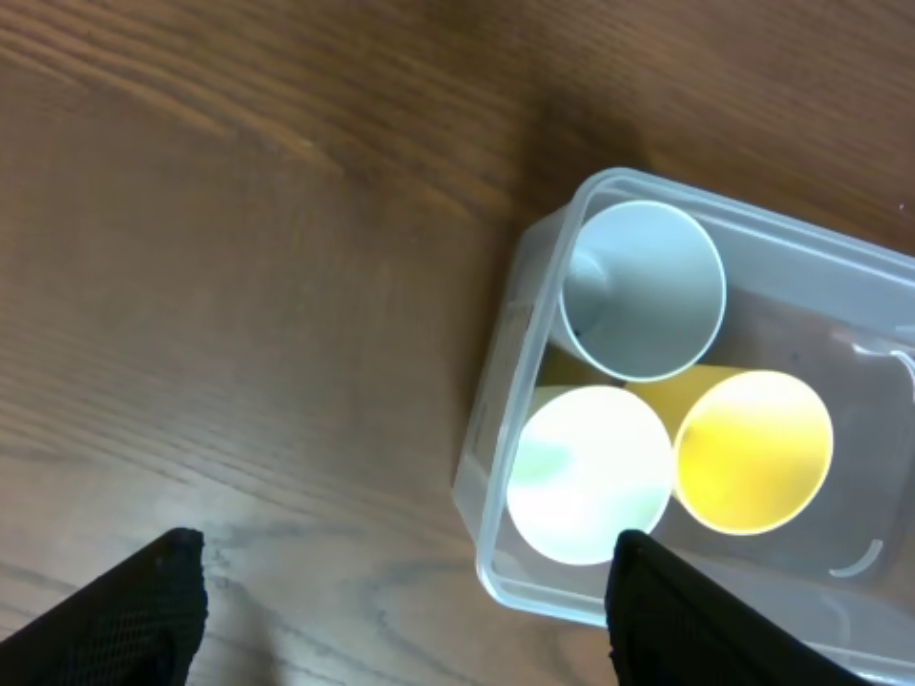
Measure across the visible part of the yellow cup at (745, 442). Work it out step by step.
Real size ≈ 7.7 cm
Endpoints: (712, 367), (783, 525)
Apparent size = √((783 - 712)² + (525 - 367)²) = 173 px
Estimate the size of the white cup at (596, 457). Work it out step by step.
Real size ≈ 7.8 cm
Endpoints: (570, 565), (614, 388)
Apparent size = √((614 - 570)² + (565 - 388)²) = 182 px
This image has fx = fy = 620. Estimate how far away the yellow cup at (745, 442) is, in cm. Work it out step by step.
Distance = focal length × real size / apparent size = 620 × 7.7 / 173 = 27.6 cm
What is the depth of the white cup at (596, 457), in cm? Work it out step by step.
Distance = focal length × real size / apparent size = 620 × 7.8 / 182 = 26.6 cm
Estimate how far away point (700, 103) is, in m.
0.36
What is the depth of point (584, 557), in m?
0.26
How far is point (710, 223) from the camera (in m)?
0.28
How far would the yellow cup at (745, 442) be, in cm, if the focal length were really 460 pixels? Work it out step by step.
Distance = focal length × real size / apparent size = 460 × 7.7 / 173 = 20.5 cm
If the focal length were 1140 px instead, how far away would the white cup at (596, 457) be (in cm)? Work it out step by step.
Distance = focal length × real size / apparent size = 1140 × 7.8 / 182 = 48.9 cm
